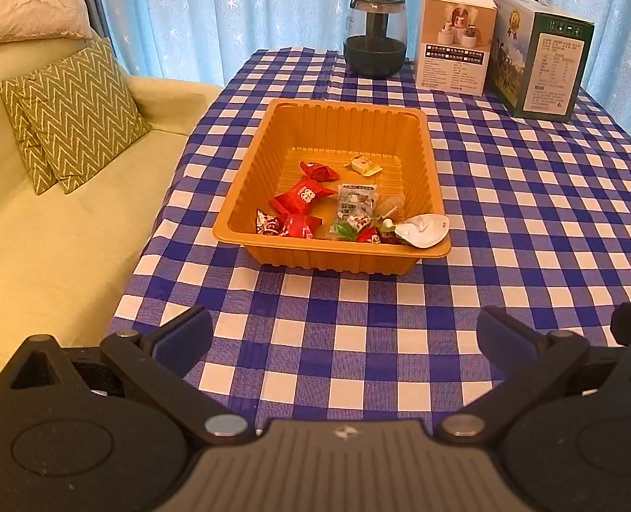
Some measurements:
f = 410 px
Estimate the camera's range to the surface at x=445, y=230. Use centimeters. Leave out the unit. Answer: 34.9
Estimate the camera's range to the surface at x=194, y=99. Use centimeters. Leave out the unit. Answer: 114.7
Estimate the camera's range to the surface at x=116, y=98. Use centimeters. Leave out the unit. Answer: 110.5
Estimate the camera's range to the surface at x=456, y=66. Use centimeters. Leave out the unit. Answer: 66.0
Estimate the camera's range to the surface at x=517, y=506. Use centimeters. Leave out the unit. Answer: 4.2
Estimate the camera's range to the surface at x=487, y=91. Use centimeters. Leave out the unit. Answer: 71.3
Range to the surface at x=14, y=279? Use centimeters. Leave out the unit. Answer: 81.0
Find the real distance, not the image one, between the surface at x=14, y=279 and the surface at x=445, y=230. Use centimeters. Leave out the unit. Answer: 99.0
